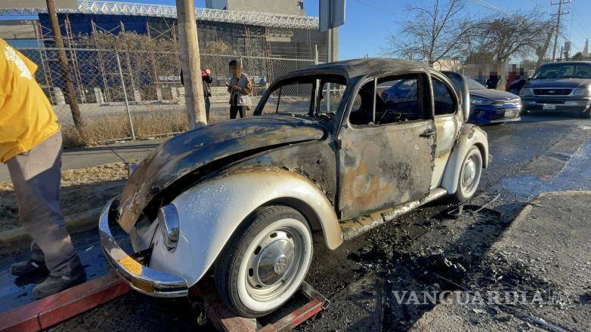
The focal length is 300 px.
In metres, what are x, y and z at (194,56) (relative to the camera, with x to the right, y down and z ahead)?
(-1.38, -1.51, 4.14)

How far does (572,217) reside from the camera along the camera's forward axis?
332 centimetres

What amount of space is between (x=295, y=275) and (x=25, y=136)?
209cm

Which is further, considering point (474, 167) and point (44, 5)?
point (44, 5)

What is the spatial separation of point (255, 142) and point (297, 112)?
1.51 m

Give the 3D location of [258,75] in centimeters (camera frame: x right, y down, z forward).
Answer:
(-263, -648, 2167)

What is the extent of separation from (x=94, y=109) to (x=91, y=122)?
13.1ft

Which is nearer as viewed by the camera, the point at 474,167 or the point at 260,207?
the point at 260,207

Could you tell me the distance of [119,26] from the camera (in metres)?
25.3

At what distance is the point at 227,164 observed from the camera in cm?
204

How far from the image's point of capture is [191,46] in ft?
13.4

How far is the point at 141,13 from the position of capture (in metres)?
25.6

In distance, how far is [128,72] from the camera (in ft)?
39.3

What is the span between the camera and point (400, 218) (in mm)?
3490

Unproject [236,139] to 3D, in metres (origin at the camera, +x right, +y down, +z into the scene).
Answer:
(-0.41, -0.18, 2.09)

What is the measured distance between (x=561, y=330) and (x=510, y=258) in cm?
79

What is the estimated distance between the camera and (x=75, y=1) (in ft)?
70.6

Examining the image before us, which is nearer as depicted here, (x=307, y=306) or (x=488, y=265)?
(x=307, y=306)

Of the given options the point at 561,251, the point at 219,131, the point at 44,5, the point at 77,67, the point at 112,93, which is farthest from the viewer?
the point at 44,5

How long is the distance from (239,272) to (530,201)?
3.85m

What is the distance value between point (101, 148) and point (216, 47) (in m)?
18.1

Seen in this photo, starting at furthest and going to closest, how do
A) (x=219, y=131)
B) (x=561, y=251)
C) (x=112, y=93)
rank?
(x=112, y=93)
(x=561, y=251)
(x=219, y=131)

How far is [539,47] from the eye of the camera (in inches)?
875
